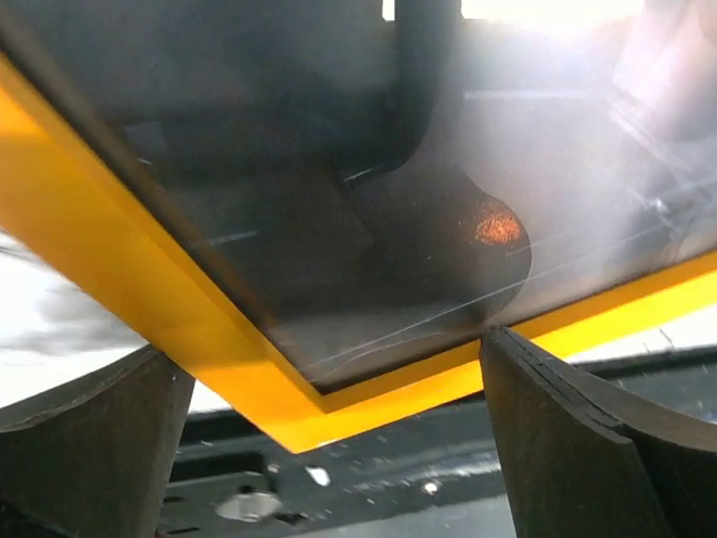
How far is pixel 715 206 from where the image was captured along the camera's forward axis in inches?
5.32

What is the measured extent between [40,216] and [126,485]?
0.056 m

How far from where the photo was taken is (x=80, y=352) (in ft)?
0.481

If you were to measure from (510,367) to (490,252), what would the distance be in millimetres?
31

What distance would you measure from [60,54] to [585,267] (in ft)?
0.441

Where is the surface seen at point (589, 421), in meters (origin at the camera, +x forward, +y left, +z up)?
(0.078, -0.037, -0.025)

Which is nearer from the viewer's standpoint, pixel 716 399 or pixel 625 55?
pixel 625 55

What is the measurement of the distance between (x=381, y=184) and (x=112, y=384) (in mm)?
69

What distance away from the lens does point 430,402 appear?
166 mm

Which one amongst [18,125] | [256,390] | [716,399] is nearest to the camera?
[18,125]

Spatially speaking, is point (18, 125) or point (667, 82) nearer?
point (18, 125)

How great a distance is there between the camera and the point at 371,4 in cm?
8.5

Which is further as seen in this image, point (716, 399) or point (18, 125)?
point (716, 399)

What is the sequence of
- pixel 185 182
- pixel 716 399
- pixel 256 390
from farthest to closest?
pixel 716 399 > pixel 256 390 > pixel 185 182

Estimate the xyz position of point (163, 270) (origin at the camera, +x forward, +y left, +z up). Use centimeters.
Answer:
(10.5, 4.1, 0.0)

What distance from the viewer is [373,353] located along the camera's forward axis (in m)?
0.151

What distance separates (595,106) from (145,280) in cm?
10.5

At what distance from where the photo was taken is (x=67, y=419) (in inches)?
3.18

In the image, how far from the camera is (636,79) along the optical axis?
0.103m

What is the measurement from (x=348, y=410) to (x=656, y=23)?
12.8 centimetres

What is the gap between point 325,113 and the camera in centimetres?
9.7

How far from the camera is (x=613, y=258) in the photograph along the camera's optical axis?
0.141 m

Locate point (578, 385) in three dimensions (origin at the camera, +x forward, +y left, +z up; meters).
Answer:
(0.095, -0.043, -0.023)
